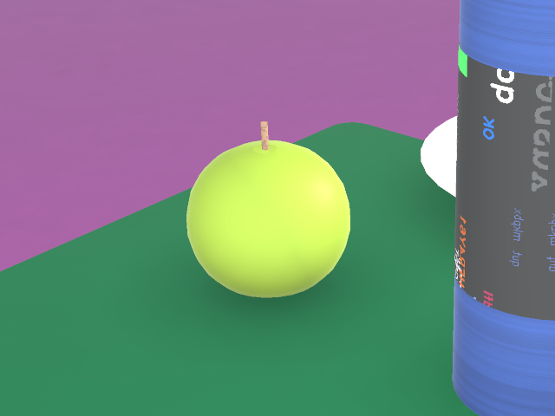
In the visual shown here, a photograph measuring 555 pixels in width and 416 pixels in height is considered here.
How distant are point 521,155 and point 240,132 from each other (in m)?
2.257

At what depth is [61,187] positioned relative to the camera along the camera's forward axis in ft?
7.870

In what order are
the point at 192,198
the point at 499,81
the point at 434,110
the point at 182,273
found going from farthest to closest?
the point at 434,110 > the point at 182,273 > the point at 192,198 > the point at 499,81

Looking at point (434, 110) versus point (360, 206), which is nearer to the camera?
point (360, 206)

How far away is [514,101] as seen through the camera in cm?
36.3

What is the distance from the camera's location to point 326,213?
1.522 ft

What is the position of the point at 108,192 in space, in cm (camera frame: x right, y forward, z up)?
(-30.3, 236.9, 2.7)

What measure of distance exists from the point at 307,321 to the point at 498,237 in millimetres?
108

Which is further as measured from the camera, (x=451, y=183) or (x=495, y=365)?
(x=451, y=183)

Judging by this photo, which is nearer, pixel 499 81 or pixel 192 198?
pixel 499 81

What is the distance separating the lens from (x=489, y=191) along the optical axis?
38.0 cm

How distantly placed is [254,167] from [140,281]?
7.4 cm

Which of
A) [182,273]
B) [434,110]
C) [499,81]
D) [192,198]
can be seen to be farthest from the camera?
[434,110]

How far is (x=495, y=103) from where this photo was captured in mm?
368

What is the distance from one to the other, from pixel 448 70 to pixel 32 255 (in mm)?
1149

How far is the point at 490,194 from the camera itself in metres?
0.380

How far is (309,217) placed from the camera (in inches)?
18.08

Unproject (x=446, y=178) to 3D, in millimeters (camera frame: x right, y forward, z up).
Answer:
(69, 537, 12)

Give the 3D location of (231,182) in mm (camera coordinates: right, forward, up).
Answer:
(-16, 462, 9)

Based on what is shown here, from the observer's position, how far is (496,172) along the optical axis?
1.232 feet

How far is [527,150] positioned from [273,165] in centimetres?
12.0

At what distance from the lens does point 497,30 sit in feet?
1.179

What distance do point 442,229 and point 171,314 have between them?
0.123 m
